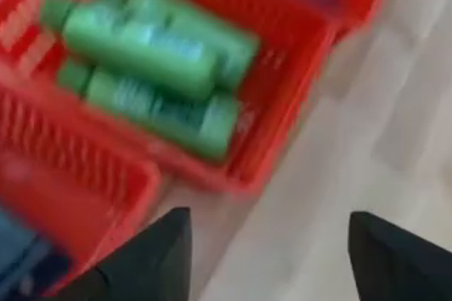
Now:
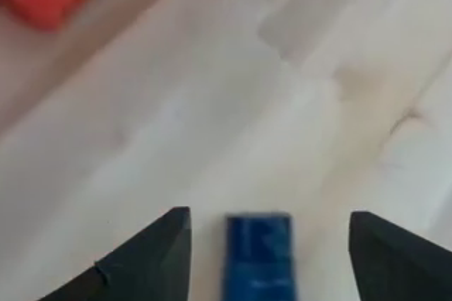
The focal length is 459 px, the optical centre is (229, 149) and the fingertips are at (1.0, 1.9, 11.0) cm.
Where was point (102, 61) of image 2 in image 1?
[261, 209]
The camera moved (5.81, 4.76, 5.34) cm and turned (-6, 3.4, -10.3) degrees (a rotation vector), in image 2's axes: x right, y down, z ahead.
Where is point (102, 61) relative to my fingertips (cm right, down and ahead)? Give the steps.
In image 1: (261, 209)
Lens distortion: small
Corrected for the turn = (261, 209) rotated by (6, -3.4, 10.3) degrees = (227, 163)
Parallax in x = 227 - 102 = 125 px
Pixels from centre = 227 - 229 = -2 px
Depth = (focal length · move right - pixels from centre · move ahead) / parallax = (459 · 5.81 - (-2) · 5.34) / 125 = (2666.79 - (-10.68)) / 125 = 2677.47 / 125 = 21.4 cm
Right of the camera = (x - centre x) · depth / focal length = (102 - 229) · 21.4 / 459 = -5.9 cm
Down from the camera = (y - centre y) · depth / focal length = (61 - 149) · 21.4 / 459 = -4.1 cm
Offset = (right, down, depth) - fingertips = (-5.9, -4.1, 21.4) - (1.0, 1.9, 11.0) = (-6.9, -6.0, 10.4) cm
If I closed now, would that point be between the fingertips? no
